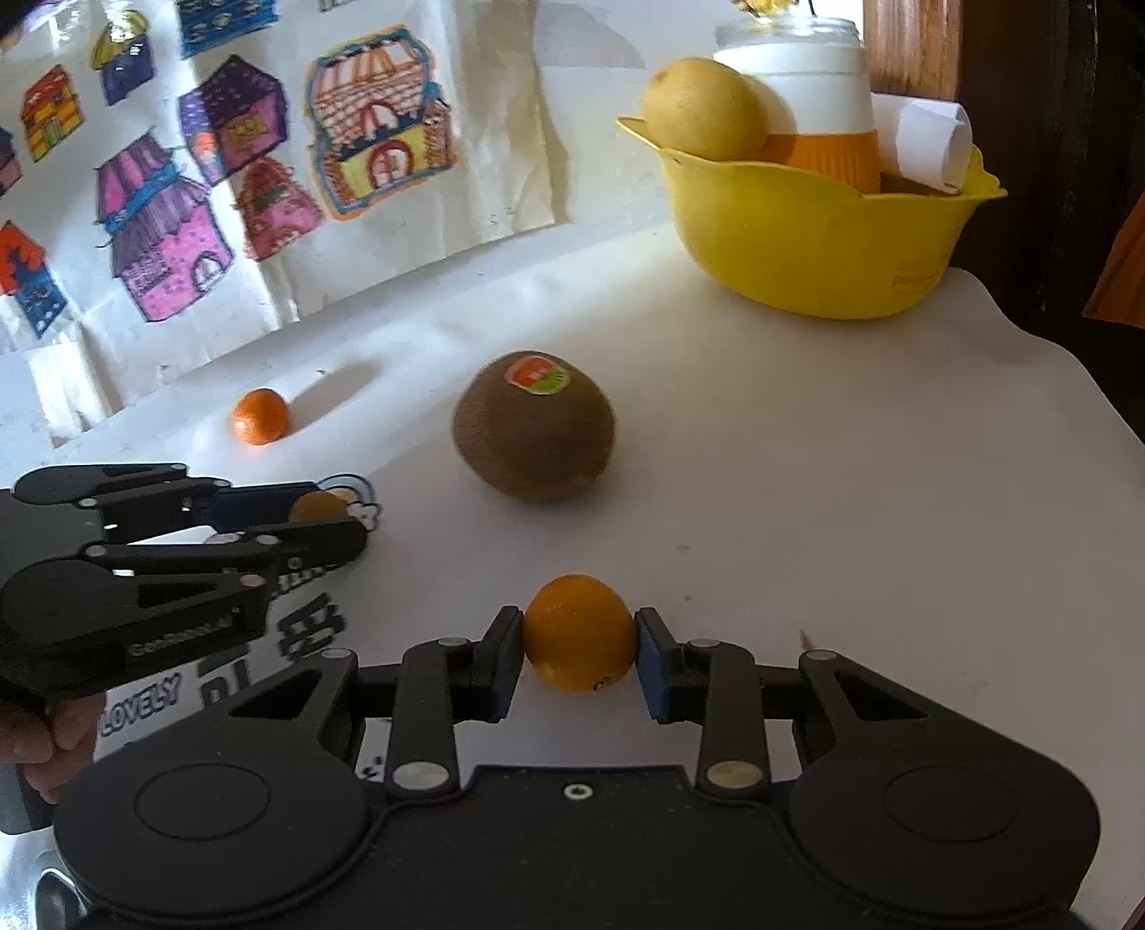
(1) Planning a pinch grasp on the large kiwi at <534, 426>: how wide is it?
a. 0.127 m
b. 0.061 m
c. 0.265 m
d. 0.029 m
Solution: b.
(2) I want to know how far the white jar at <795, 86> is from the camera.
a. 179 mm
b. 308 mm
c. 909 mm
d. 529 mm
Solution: a.
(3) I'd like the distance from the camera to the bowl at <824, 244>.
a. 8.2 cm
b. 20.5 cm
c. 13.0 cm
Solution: b.
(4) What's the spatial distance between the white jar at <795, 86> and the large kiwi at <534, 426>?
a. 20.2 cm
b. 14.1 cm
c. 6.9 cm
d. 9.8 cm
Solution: a.
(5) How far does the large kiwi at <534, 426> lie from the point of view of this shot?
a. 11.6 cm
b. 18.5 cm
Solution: b.
